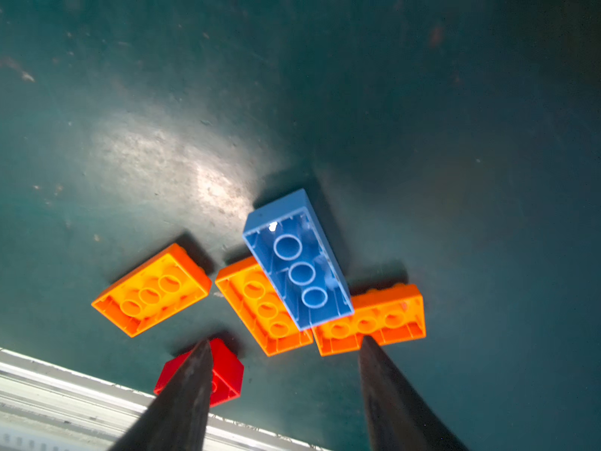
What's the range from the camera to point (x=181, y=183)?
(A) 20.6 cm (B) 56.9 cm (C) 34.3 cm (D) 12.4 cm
(D) 12.4 cm
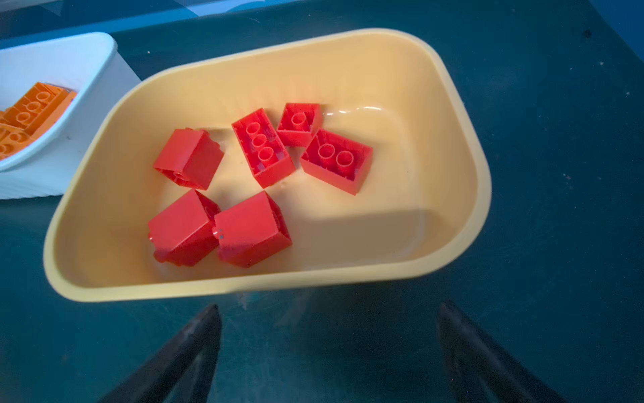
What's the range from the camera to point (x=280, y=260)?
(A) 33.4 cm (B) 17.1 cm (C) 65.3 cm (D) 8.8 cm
(B) 17.1 cm
